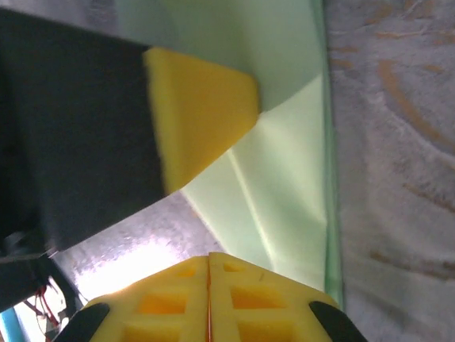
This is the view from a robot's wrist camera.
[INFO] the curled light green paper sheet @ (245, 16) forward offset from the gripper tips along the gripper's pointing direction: 3cm
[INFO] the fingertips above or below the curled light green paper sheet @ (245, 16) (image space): below
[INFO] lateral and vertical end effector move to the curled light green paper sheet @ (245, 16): right: 1cm, then up: 7cm
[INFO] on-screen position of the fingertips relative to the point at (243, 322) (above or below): above
